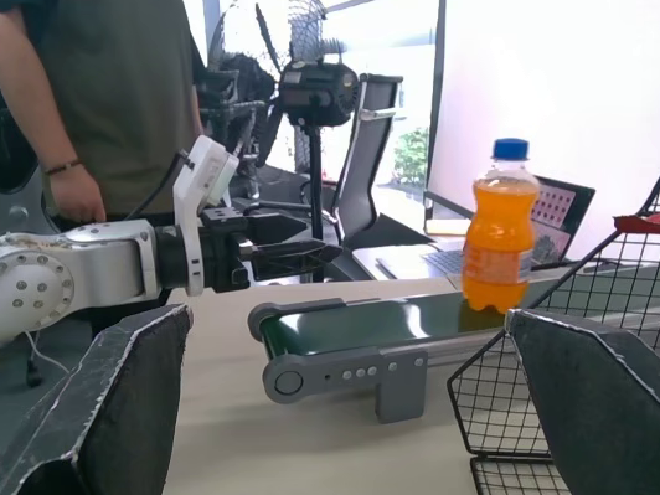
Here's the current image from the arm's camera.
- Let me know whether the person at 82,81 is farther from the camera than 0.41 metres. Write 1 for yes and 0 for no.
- 1
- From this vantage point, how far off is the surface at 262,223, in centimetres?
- ~40.1 centimetres
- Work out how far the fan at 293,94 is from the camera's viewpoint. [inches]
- ~41.1 inches
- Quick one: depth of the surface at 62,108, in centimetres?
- ~92.0 centimetres
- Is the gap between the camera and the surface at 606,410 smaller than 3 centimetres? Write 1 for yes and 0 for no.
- 0
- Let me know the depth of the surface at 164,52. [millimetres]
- ~980 millimetres
